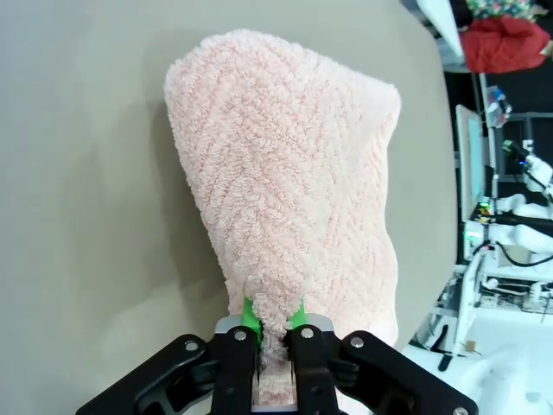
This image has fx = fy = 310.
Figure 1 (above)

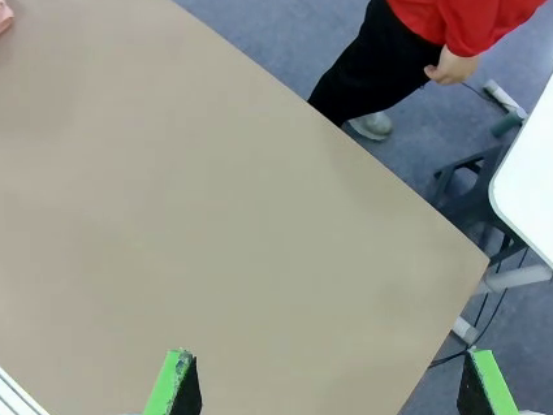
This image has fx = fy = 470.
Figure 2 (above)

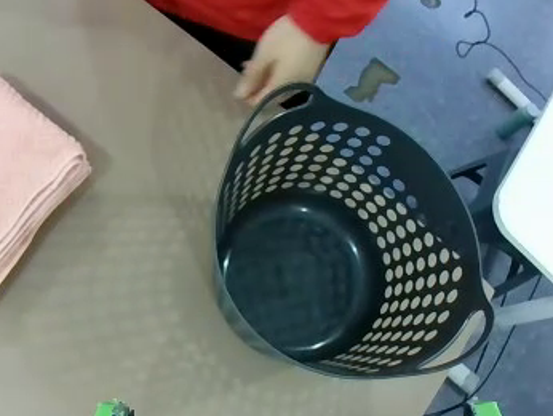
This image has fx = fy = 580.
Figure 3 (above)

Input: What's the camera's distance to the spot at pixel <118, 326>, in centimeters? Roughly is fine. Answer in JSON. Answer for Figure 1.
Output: {"result_cm": 15}
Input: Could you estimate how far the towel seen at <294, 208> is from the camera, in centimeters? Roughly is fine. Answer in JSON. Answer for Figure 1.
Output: {"result_cm": 12}
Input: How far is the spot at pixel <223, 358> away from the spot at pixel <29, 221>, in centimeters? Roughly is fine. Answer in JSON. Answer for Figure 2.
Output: {"result_cm": 34}
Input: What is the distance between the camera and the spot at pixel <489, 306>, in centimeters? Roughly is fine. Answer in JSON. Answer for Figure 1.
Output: {"result_cm": 324}
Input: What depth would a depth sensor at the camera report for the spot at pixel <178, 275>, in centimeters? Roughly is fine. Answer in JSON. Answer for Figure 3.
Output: {"result_cm": 65}
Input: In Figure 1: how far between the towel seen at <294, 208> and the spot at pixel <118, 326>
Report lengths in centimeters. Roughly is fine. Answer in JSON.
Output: {"result_cm": 11}
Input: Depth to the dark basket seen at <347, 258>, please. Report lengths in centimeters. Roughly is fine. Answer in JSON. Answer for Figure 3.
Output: {"result_cm": 70}
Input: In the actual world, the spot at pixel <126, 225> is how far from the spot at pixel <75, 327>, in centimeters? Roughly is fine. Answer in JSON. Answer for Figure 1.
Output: {"result_cm": 6}
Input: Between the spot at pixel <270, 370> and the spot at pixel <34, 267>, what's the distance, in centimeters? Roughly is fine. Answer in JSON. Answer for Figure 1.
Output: {"result_cm": 12}
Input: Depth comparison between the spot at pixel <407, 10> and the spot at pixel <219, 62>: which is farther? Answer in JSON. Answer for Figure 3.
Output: {"result": "spot at pixel <407, 10>"}
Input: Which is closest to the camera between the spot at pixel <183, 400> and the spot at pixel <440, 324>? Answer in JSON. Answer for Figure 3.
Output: {"result": "spot at pixel <440, 324>"}
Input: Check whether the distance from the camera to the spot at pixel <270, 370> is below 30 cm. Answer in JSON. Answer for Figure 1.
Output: {"result": true}
